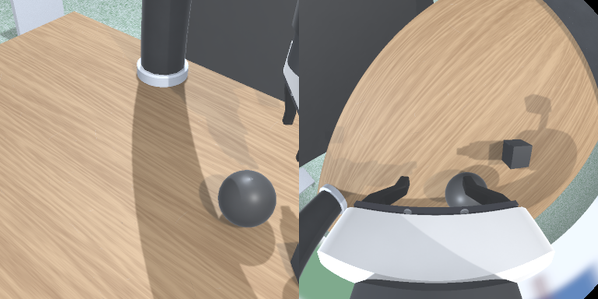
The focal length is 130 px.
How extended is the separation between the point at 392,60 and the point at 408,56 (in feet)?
0.082

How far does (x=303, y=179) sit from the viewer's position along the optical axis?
107.3 cm

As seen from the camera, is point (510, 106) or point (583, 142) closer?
point (510, 106)

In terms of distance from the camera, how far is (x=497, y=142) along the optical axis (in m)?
0.205

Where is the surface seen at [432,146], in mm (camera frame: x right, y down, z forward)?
(-25, -5, 202)

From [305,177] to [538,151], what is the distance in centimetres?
260.6

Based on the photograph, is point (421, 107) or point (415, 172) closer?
point (421, 107)

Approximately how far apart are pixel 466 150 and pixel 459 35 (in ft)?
0.605

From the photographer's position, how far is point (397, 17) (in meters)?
0.305

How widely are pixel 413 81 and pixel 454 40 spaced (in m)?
0.090

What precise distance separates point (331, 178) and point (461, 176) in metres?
0.296

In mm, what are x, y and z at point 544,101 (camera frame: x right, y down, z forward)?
(177, -85, 184)

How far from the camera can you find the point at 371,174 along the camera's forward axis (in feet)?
0.704

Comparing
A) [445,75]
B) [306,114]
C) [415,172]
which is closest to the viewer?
[445,75]

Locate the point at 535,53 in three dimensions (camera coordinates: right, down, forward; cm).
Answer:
(16.1, -16.8, 15.4)

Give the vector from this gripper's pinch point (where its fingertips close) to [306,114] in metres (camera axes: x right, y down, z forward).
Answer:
(-0.512, -0.165, 0.144)

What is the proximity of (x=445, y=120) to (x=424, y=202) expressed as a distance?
0.528 ft

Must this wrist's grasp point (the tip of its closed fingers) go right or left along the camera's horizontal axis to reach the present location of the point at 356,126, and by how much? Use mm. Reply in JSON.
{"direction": "left", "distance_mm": 145}

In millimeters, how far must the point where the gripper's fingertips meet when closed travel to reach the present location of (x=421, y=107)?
112

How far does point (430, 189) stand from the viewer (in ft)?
0.750

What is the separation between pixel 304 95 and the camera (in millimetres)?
211

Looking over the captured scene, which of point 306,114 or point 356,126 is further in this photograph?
point 306,114

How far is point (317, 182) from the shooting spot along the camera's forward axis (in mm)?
1279

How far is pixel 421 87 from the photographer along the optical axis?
0.562 feet

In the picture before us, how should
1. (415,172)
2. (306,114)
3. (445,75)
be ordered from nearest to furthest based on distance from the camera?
(445,75) → (415,172) → (306,114)

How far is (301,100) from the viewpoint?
0.673 ft
